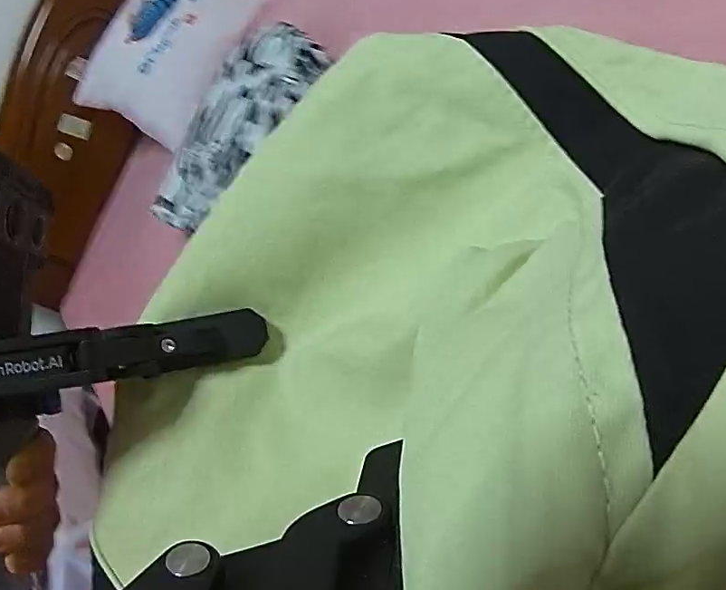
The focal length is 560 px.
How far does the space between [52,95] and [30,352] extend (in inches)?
60.59

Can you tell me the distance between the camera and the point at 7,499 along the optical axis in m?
0.213

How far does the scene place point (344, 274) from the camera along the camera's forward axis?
23.9 centimetres

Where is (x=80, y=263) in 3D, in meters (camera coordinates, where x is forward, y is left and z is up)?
(1.581, 0.886, 0.083)

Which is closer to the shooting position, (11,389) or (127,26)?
(11,389)

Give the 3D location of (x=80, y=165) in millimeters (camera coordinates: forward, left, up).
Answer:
(1478, 853, 361)

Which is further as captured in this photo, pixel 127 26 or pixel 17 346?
pixel 127 26

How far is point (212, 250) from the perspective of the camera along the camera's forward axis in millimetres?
259

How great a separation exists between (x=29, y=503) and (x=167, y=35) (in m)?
1.173

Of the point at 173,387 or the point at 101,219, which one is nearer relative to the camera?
the point at 173,387

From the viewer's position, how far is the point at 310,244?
0.246 metres

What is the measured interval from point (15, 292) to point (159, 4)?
3.907 ft

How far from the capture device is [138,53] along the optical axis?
45.30 inches

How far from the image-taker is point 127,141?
152.6 cm

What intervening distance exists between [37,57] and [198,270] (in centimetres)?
152.2

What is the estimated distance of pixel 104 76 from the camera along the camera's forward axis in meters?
1.196

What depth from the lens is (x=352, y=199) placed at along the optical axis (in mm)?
234
